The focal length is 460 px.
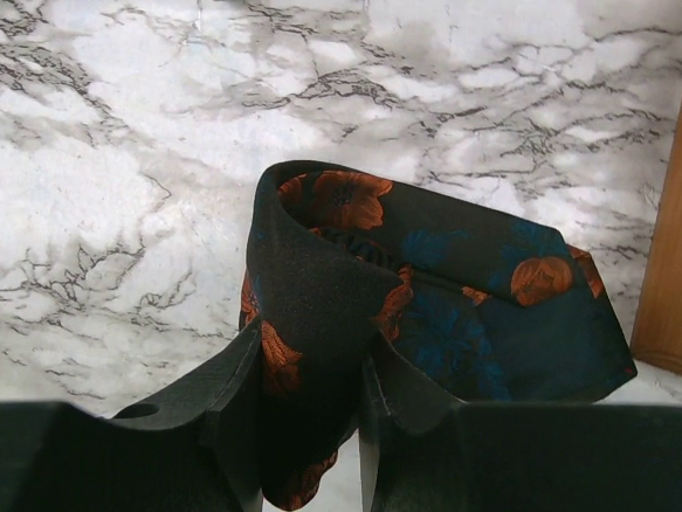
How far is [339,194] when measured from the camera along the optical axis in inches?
6.76

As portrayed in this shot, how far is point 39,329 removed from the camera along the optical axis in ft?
0.664

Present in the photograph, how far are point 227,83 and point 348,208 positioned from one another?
0.083 meters

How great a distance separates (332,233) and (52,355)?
0.141m

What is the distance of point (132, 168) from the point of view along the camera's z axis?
202mm

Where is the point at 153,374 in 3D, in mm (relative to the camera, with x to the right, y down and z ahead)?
(-83, 53, 200)

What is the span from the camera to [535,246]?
7.03 inches

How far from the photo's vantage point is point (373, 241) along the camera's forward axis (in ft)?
0.573

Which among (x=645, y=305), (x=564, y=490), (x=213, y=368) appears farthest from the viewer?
(x=645, y=305)

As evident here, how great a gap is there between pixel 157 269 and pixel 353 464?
0.397 feet

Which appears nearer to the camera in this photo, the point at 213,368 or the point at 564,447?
the point at 564,447

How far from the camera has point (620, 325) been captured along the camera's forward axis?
193 mm

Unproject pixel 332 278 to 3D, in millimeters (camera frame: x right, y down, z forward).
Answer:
(-2, 6, 122)

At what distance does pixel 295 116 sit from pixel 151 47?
0.236ft

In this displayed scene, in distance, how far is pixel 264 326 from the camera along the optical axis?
12.4 cm

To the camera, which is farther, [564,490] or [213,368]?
[213,368]

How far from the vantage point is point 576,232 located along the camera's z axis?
194mm
